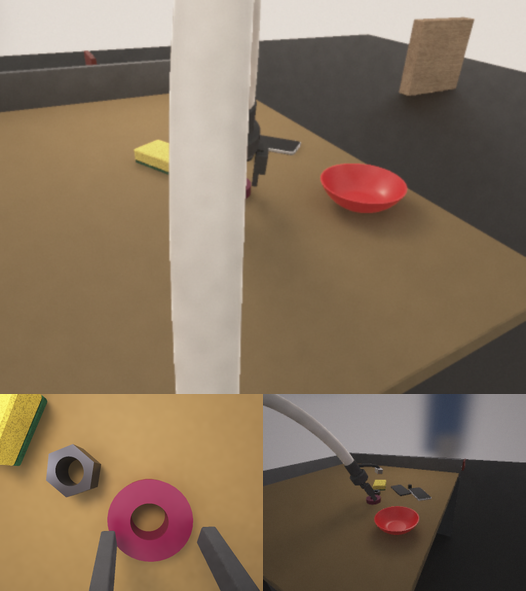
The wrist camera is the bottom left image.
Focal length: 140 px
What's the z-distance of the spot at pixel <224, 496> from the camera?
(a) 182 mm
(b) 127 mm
b
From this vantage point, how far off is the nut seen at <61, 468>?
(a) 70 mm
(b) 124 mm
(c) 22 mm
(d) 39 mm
b
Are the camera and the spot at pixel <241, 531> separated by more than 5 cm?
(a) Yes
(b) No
a
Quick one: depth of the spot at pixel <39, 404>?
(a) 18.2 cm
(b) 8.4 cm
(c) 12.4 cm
c
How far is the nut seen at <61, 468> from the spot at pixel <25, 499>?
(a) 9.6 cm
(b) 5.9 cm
b
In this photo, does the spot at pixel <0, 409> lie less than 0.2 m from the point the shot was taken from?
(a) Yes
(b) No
a
